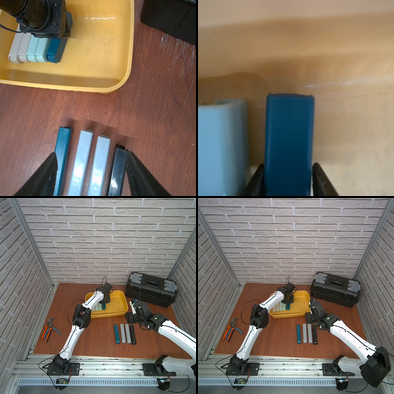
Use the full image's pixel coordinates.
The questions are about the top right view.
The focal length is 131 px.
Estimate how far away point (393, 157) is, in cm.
11.5
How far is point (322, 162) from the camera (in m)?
0.11
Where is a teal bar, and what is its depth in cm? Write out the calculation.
Pixel: (289, 130)
Edges: (265, 150), (312, 150)
Size in the image = 312 - 265 = 47 px
Actual size ≈ 2.9 cm
Distance = focal length * actual size / size in the image = 131 * 2.9 / 47 = 8.1 cm
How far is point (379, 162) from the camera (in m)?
0.11
